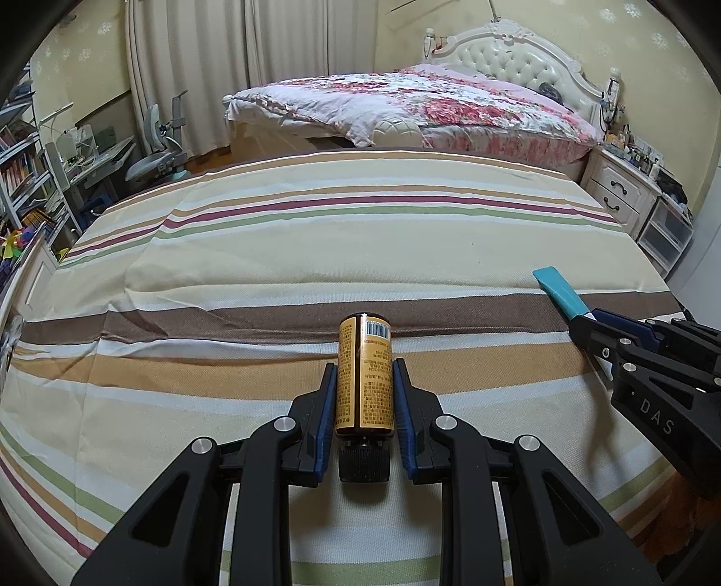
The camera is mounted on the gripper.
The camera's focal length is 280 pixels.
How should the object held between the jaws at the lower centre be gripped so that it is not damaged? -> Gently, with even pressure from both sides.
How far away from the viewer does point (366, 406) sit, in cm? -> 9.5
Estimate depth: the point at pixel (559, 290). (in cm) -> 15.1
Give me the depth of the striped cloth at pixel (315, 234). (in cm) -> 19.6
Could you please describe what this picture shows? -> The picture shows a bedroom viewed from behind black gripper jaws, with striped fabric in the foreground and furniture in the background.
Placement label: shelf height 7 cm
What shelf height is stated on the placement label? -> The stated shelf height is 7 cm.
